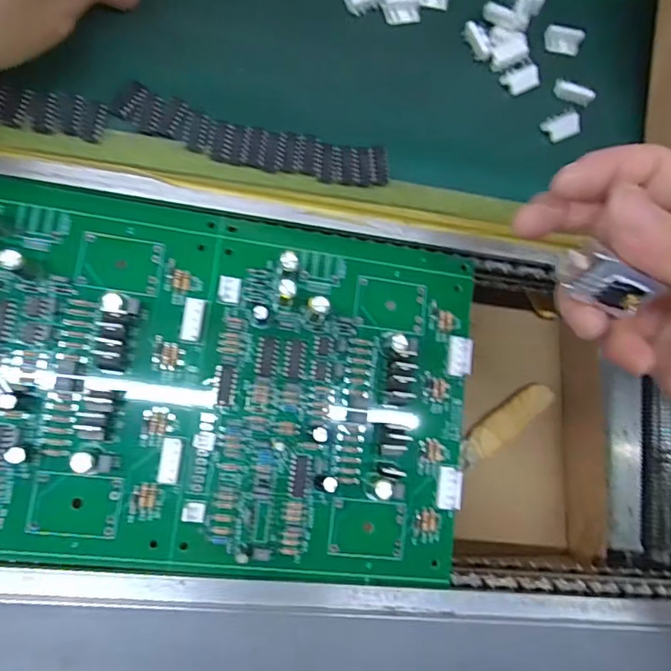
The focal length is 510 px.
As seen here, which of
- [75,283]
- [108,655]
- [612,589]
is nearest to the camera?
[108,655]

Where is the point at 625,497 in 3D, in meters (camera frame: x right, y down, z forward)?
(0.217, 0.121, 0.379)

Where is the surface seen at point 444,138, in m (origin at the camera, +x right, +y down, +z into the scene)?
(0.061, -0.110, 0.283)

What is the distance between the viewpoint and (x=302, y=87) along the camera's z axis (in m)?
0.27

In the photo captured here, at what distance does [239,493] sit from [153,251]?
12.0cm

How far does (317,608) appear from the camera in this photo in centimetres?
22.5

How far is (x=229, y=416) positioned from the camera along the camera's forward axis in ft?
0.77

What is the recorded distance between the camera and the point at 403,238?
26.1 centimetres

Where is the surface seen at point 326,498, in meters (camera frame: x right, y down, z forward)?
(-0.004, 0.077, 0.239)

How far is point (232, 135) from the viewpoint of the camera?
0.23 meters

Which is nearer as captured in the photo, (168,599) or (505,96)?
(168,599)

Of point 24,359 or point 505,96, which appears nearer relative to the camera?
point 24,359

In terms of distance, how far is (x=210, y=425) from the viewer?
0.23 m

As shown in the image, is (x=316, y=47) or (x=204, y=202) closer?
(x=204, y=202)

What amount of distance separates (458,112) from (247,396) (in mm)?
192

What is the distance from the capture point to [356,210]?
25.3cm

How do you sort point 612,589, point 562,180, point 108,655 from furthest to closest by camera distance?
point 612,589 > point 108,655 > point 562,180

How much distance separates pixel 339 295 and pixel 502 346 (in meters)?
0.19

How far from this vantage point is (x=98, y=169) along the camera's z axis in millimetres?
234

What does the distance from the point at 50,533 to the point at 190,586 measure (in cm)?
6.5

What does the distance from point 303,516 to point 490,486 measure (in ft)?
0.58

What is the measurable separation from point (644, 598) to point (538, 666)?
0.07 meters

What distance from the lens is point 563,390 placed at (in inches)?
14.55
